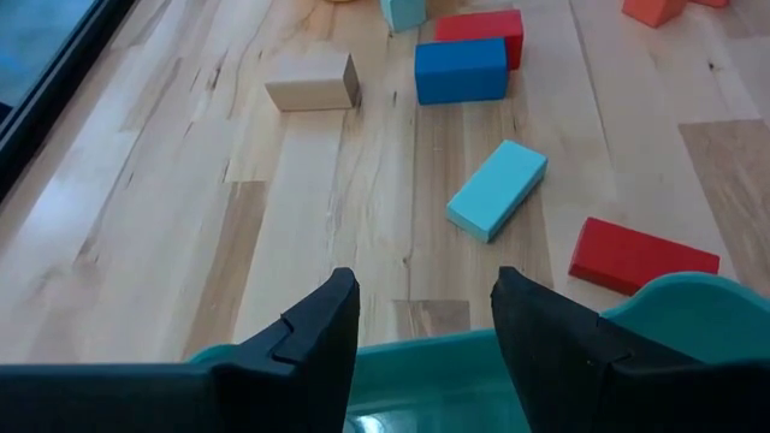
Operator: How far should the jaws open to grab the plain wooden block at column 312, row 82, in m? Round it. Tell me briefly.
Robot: The plain wooden block at column 312, row 82 is roughly 0.04 meters across.
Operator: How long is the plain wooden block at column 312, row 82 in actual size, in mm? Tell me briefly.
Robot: Lengthwise, the plain wooden block at column 312, row 82 comes in at around 67 millimeters.
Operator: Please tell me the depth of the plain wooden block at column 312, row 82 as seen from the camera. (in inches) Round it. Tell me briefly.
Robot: The plain wooden block at column 312, row 82 sits 11 inches from the camera.
